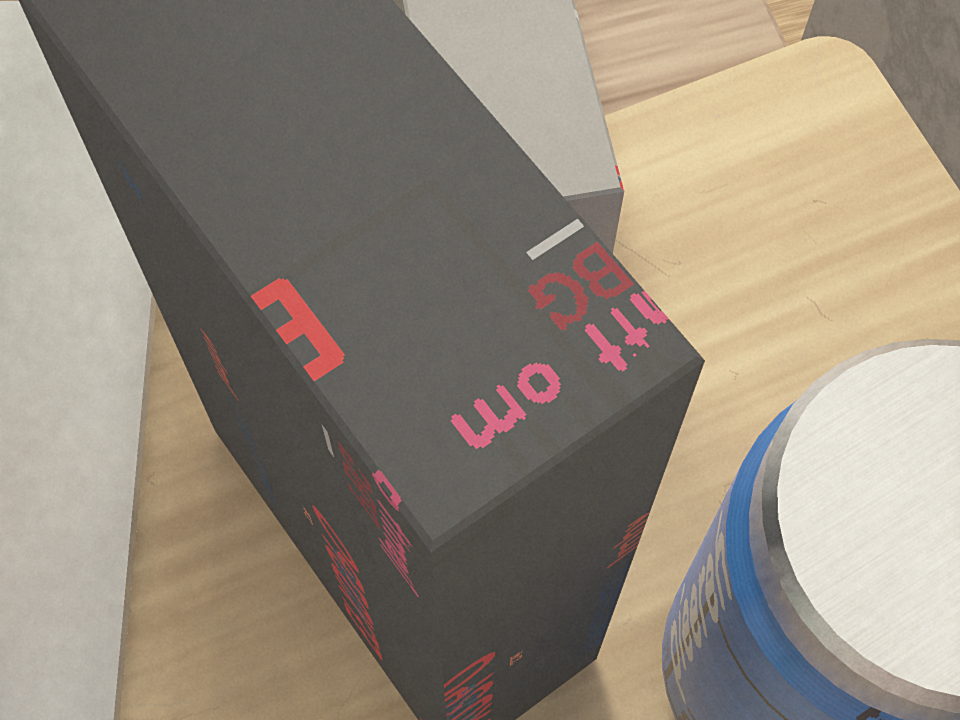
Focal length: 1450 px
From this vantage point, how far off is the spot at pixel column 591, row 124? A rough figure will do. Answer in a sentence.
Its depth is about 0.33 m.
Find the depth of the spot at pixel column 882, row 644. A rough figure will do. Answer in a sentence.
It's 0.21 m away.
how far is it the spot at pixel column 679, row 403 to the spot at pixel column 30, row 614
A rough figure will do. Tell me briefly.
Best guess: 0.19 m.
